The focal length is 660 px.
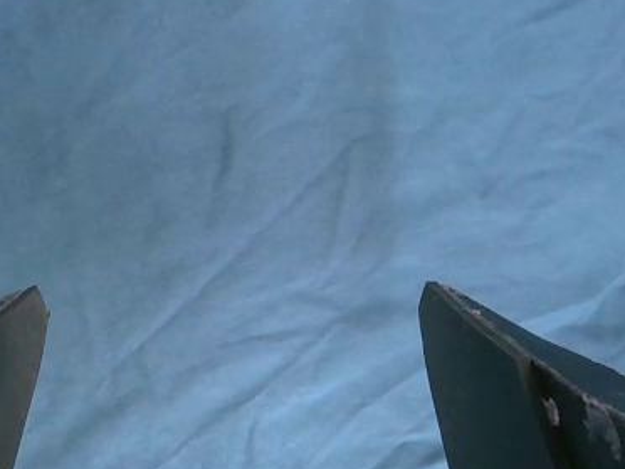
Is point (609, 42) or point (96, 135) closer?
point (96, 135)

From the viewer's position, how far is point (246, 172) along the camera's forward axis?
0.195 m

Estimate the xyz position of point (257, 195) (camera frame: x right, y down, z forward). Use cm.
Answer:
(-1.7, -1.2, 19.9)

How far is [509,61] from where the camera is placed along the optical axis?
0.764 ft

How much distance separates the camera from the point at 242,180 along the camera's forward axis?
19.5 centimetres

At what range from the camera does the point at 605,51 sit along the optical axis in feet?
0.831

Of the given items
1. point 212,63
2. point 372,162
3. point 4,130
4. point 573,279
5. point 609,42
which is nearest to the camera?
point 4,130

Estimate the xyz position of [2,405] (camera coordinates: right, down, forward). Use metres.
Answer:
(-0.059, 0.032, 0.119)

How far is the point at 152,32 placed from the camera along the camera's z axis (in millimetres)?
173

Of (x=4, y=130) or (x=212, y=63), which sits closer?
(x=4, y=130)

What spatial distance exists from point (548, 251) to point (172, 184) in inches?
6.02

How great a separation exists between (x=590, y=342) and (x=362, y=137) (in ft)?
0.481

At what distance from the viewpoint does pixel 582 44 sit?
247 mm

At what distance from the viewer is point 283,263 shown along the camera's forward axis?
0.682ft

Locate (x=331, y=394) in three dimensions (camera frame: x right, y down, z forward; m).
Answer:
(0.006, 0.055, 0.230)

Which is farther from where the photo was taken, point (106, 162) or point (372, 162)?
point (372, 162)

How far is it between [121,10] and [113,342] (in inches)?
3.65

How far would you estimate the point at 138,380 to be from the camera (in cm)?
19.4

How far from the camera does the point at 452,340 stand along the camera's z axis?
0.432 ft

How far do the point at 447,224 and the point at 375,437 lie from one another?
0.267 feet

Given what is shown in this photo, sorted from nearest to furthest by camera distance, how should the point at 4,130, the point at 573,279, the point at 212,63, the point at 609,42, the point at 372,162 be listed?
the point at 4,130, the point at 212,63, the point at 372,162, the point at 609,42, the point at 573,279

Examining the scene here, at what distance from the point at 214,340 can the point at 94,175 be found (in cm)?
6.3

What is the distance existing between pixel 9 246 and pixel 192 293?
5.4 centimetres
